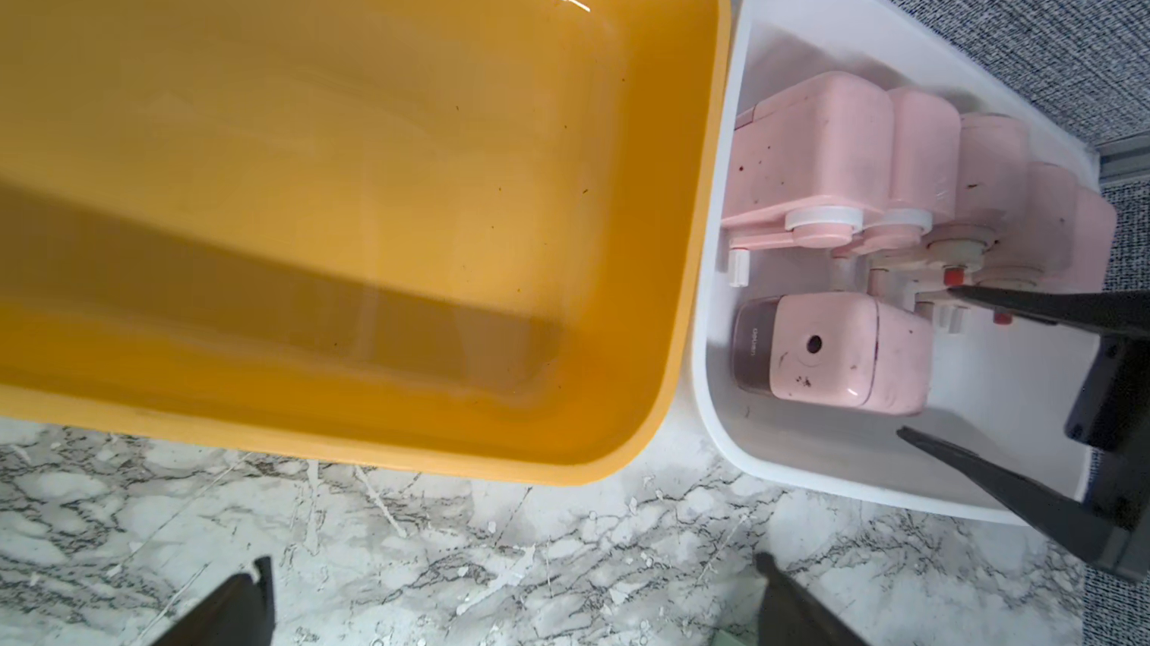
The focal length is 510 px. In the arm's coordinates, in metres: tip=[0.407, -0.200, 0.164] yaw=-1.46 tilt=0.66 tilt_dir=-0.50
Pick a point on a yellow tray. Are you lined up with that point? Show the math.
Yellow tray: pixel (234, 147)
Going straight down, the gripper lands at: (367, 447)
Error right in the picture ≈ -0.057 m
Error up in the picture ≈ 0.122 m
Picture right, in the arm's axes = (cos(yaw), sin(yaw)) = (cos(-1.46), sin(-1.46)) = (0.111, -0.994)
Picture up, in the arm's axes = (-sin(yaw), cos(yaw)) = (0.994, 0.111)
Move = error right × picture right + error up × picture up = -0.057 × (0.111, -0.994) + 0.122 × (0.994, 0.111) = (0.115, 0.070) m
Goal = tip + move = (0.407, -0.200) + (0.115, 0.070) = (0.522, -0.130) m
Length of the move = √(0.115² + 0.070²) = 0.135 m
Lined up (within 0.02 m)? 0.135 ≥ 0.02, so no
